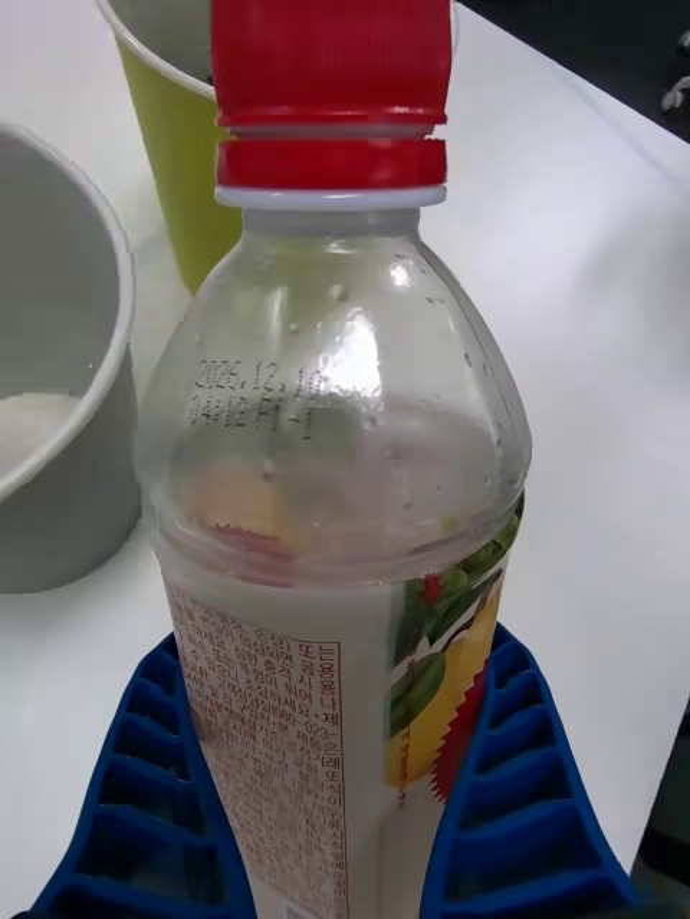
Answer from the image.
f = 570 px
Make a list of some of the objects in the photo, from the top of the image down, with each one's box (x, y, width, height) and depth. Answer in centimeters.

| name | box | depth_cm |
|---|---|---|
| yellow-green cup | [98, 0, 144, 291] | 38.9 |
| gray cup | [0, 125, 139, 468] | 32.0 |

